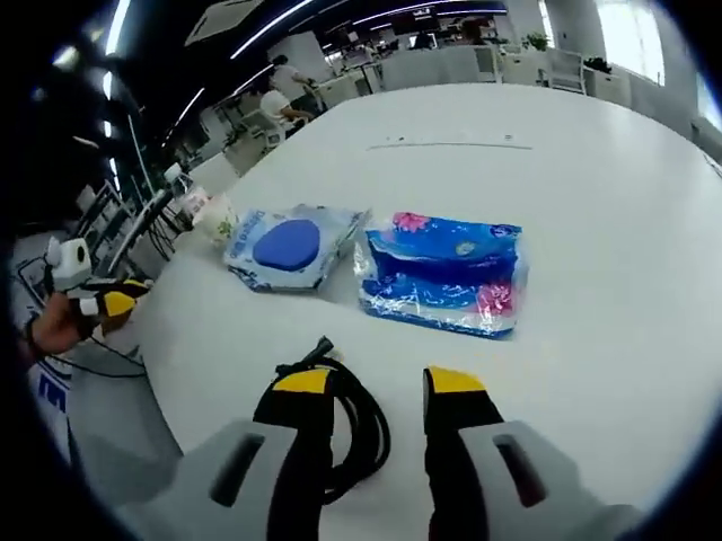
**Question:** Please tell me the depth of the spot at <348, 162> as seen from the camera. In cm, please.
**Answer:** 40.2 cm

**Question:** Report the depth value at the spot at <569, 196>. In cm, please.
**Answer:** 19.8 cm

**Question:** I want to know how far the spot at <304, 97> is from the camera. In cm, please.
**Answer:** 281.3 cm

